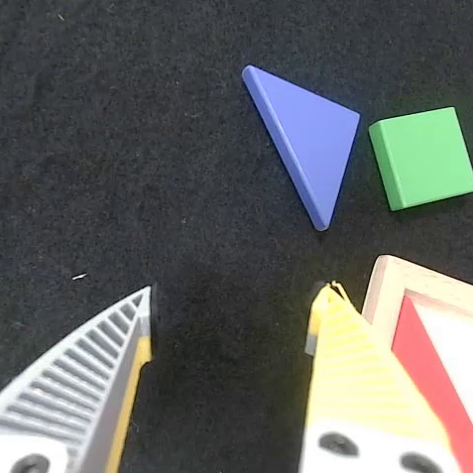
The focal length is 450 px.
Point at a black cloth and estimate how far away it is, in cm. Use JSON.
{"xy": [57, 141], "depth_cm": 15.4}
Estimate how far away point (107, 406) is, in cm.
9.2
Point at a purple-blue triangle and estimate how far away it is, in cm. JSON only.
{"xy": [310, 128], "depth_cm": 16.9}
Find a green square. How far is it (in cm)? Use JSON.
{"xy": [422, 159], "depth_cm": 17.3}
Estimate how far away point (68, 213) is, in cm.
15.1
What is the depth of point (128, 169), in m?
0.158
